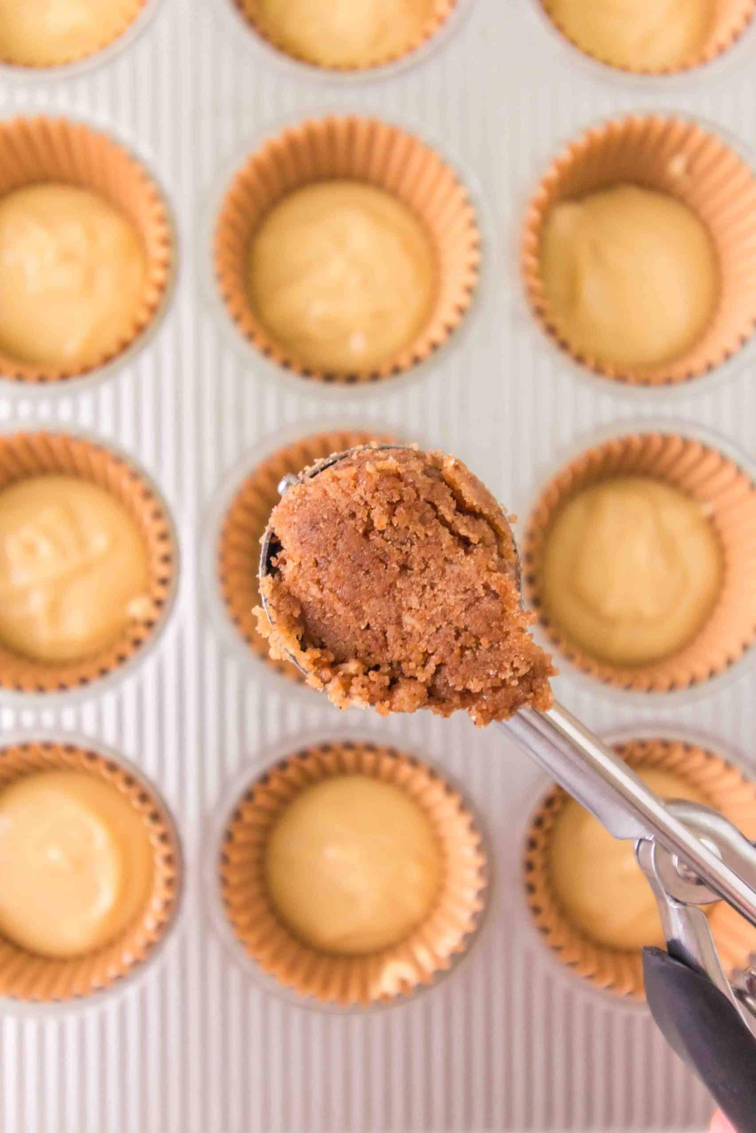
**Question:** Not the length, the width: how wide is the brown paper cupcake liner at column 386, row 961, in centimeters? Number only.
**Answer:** 6.9

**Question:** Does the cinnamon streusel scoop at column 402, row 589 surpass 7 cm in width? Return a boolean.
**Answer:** False

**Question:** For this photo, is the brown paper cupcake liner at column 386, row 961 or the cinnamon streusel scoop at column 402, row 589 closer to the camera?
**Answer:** cinnamon streusel scoop

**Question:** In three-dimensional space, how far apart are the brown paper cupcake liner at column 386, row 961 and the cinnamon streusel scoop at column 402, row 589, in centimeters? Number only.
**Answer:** 13.9

